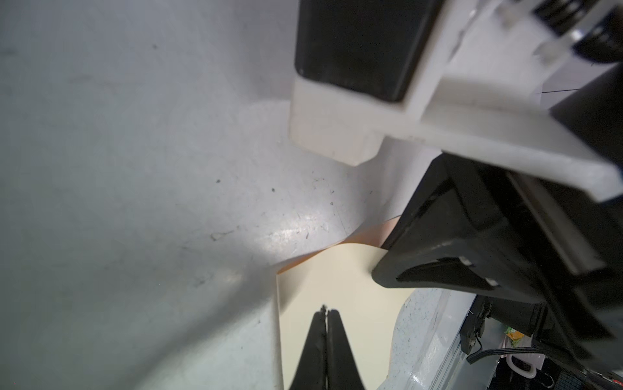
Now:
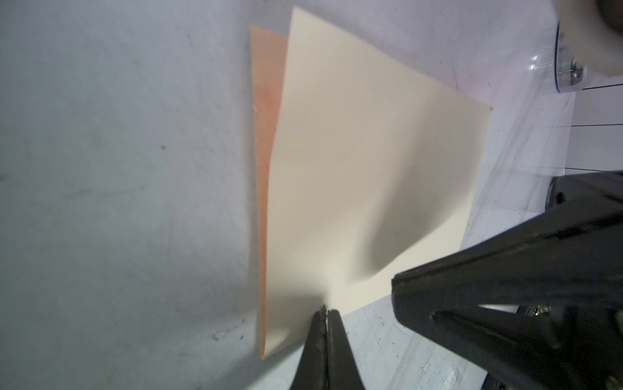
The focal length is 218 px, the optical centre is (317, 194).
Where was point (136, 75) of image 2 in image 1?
out of view
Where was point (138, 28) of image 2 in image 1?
out of view
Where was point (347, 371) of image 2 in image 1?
on the gripper
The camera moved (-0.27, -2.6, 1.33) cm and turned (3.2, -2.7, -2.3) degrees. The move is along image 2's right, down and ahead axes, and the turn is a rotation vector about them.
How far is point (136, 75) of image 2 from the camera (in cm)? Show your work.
Match in image 1: out of view, so can't triangulate
Depth by eye ≈ 4.7 cm
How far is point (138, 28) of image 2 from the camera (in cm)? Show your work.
Match in image 1: out of view, so can't triangulate
Depth by eye ≈ 4.6 cm
